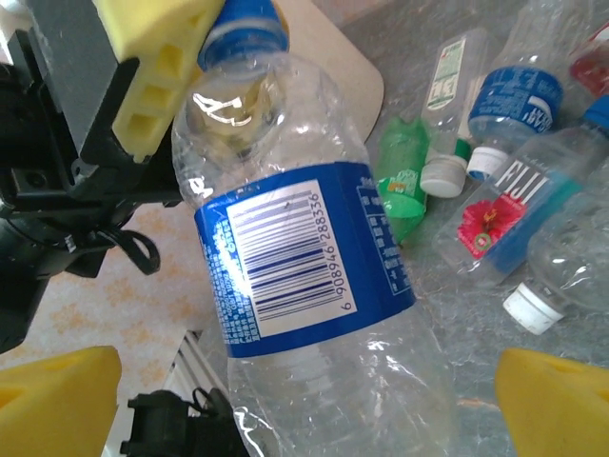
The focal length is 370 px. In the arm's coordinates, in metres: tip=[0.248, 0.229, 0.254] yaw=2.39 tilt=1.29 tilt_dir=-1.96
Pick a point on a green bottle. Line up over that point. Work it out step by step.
Green bottle: at (404, 142)
Where the gripper would land: (309, 365)
Error right in the image ~ -0.056 m (measured parallel to the ground, though from here the point appears right of the landing spot)
Error up in the image ~ 0.277 m
Image right, in the arm's axes = (cos(yaw), sin(yaw)) = (cos(2.39), sin(2.39)) = (-0.731, 0.683)
Image up, in the arm's axes = (-sin(yaw), cos(yaw)) = (-0.683, -0.731)
Move = error right * image right + error up * image up = -0.056 * (-0.731, 0.683) + 0.277 * (-0.683, -0.731) = (-0.148, -0.241) m
Goal = tip + move = (0.248, 0.229) + (-0.148, -0.241) = (0.100, -0.012) m
Length of the move = sqrt((-0.148)**2 + (-0.241)**2) = 0.283 m
Already lined up (within 0.02 m)? 0.283 >= 0.02, so no
